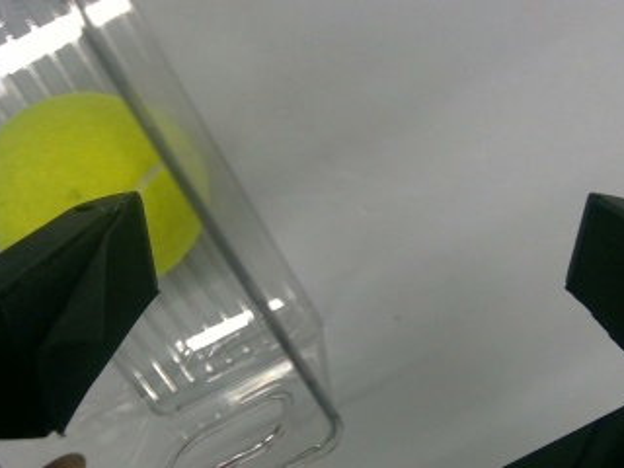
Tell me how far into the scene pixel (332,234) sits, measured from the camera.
19.4 centimetres
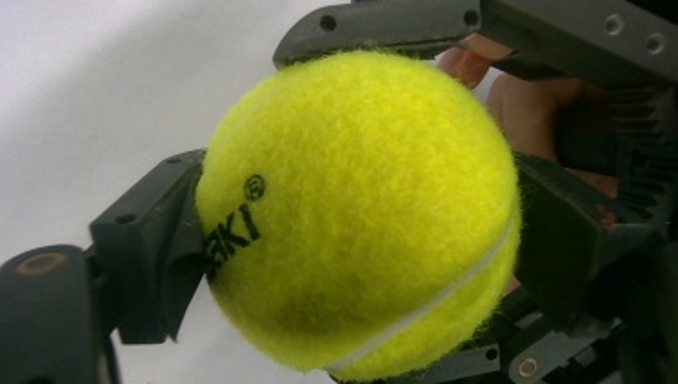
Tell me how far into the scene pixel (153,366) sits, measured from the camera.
15.3 centimetres
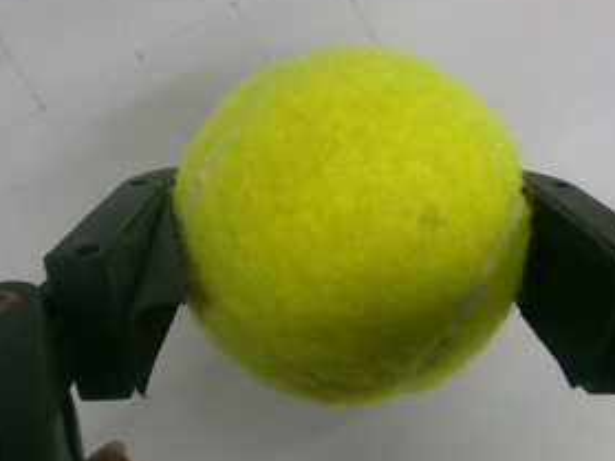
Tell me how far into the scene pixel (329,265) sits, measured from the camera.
6.0 centimetres
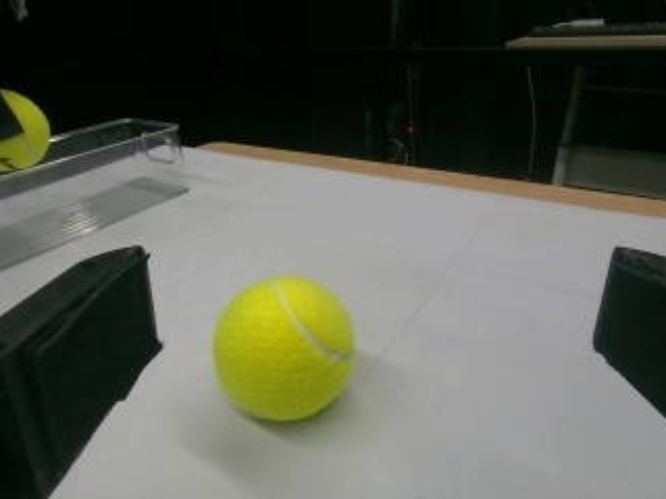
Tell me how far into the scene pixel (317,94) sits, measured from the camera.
146.2 centimetres
